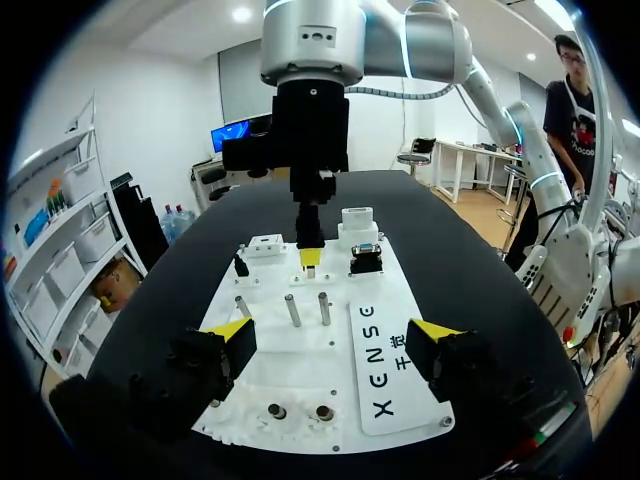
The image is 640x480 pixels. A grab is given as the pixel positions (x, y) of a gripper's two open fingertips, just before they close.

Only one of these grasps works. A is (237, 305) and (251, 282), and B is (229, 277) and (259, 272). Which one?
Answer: B

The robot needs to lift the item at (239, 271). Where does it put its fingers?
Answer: [[229, 279], [258, 270]]

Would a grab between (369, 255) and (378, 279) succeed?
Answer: Yes

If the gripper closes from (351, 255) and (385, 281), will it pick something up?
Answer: Yes

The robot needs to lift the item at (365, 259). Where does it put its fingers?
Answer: [[336, 268], [396, 268]]

